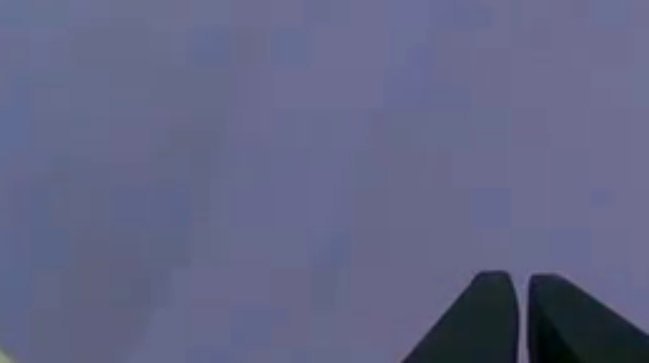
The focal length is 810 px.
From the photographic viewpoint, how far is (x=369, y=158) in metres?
0.211

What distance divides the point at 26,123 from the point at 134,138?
0.082 feet

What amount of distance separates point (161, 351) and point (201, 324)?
0.012 m

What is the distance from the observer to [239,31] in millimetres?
207

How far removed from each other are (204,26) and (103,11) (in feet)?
0.078

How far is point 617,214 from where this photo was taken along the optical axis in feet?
0.711

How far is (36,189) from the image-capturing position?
0.206 meters

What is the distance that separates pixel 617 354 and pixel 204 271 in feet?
0.479

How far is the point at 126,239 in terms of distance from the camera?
0.208 meters

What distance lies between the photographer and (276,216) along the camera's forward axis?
21.0 cm

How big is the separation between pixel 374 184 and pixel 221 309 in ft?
0.163

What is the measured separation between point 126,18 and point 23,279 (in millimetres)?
68

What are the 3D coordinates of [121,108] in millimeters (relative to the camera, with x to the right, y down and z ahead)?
(-49, -18, 206)

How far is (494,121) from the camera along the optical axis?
213 mm

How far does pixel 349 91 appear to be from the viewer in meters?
0.210

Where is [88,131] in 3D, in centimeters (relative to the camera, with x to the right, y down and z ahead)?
(-5.6, -1.2, 20.6)

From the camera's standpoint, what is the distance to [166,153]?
207 millimetres

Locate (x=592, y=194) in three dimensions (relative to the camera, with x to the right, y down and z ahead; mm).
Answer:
(74, 3, 216)
